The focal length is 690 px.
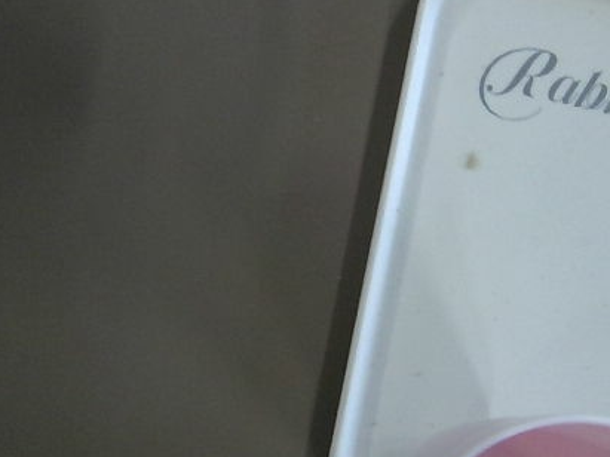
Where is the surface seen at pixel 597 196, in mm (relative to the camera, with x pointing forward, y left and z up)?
(244, -106, 12)

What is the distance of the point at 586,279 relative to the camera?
245mm

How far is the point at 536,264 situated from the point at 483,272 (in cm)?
2.0

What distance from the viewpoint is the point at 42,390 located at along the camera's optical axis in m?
0.23

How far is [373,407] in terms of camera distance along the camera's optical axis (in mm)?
240

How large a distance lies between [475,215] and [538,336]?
49mm

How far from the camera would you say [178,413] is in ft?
0.78

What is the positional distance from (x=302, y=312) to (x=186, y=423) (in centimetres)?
5.4

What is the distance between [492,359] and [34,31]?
0.627ft

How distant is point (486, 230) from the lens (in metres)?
0.24

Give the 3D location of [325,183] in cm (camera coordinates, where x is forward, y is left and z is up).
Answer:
(23.9, -0.7, 1.6)

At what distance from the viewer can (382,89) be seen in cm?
23.9

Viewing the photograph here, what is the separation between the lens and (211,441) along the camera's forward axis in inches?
9.38

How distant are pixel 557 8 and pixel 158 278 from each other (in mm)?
170

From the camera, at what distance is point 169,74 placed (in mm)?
234

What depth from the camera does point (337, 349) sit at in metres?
0.24

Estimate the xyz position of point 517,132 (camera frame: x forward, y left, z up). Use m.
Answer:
(0.242, -0.076, 0.034)

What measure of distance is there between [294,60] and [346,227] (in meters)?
0.06
